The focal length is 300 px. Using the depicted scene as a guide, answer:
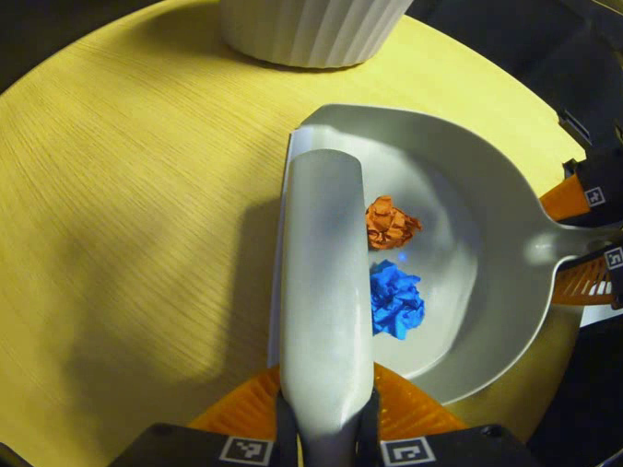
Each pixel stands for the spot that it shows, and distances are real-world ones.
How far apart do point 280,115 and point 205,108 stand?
61 mm

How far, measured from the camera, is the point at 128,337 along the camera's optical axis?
0.463 feet

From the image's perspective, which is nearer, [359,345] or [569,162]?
[359,345]

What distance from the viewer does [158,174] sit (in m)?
0.177

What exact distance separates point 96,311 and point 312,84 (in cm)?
26.2

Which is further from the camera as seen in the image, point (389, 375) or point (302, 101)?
point (302, 101)

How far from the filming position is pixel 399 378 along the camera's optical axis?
113 millimetres

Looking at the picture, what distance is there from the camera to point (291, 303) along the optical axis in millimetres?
113

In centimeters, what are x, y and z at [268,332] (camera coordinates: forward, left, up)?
(15.7, 2.5, -6.3)

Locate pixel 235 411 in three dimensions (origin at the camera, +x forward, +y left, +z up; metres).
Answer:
(0.089, 0.029, -0.075)

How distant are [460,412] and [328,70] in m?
0.347

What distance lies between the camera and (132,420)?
0.122m

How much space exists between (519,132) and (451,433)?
12.33 inches

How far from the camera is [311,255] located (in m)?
0.121

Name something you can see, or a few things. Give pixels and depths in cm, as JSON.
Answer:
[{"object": "dustpan", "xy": [471, 303], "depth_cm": 17.6}, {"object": "blue scrap", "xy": [393, 300], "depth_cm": 15.9}, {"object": "orange scrap", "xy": [388, 224], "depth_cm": 17.6}, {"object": "small grey broom", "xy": [323, 265], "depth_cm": 11.9}]

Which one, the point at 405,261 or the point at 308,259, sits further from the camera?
the point at 405,261

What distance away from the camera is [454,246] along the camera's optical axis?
186mm

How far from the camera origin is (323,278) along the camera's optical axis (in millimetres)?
116
